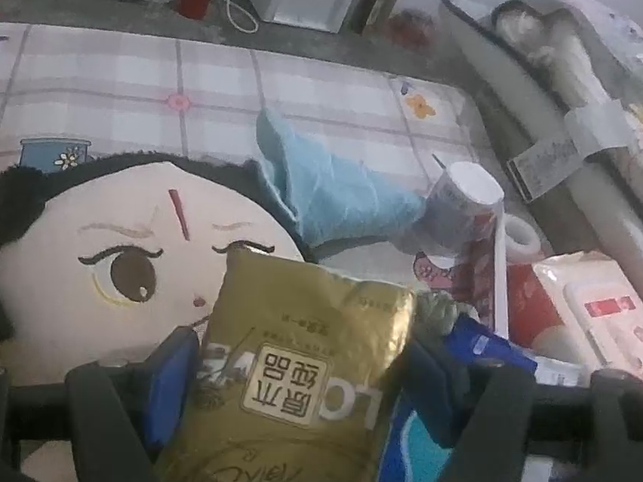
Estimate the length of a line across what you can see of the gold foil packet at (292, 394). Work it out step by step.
True size ≈ 4.5 cm
Edge pixels: (199, 371), (388, 418)
Size in the image = √((388 − 199)² + (418 − 371)²) = 195 px
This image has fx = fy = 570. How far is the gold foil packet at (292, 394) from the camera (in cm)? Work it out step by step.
Distance = focal length × true size / size in the image = 570 × 4.5 / 195 = 13.2 cm
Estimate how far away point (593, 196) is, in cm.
46.6
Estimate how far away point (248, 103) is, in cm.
48.3
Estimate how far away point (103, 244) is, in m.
0.203
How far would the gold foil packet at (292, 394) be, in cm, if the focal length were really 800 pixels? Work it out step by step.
Distance = focal length × true size / size in the image = 800 × 4.5 / 195 = 18.5 cm
